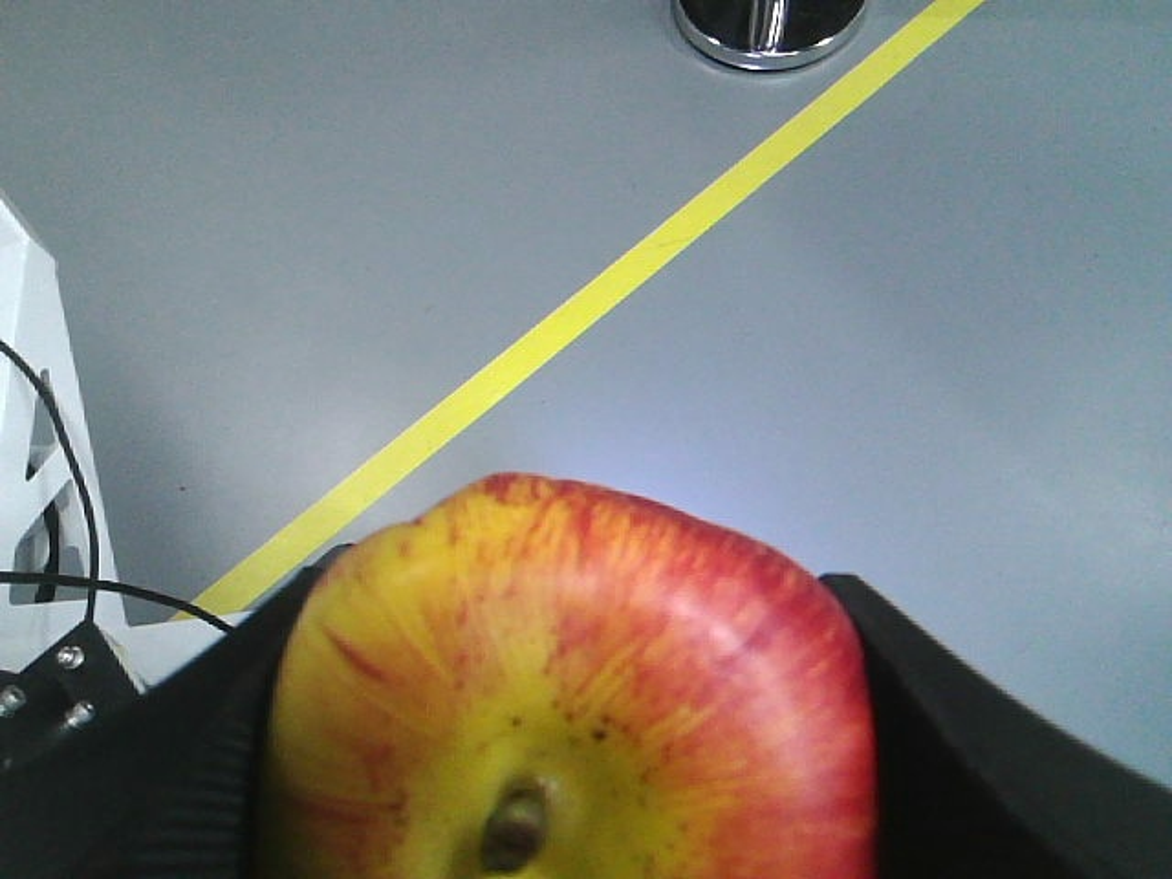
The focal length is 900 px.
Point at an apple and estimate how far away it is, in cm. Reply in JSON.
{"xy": [552, 678], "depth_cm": 9.0}
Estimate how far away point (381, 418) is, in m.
1.266
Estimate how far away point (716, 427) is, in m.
1.217
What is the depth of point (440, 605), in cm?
9.1
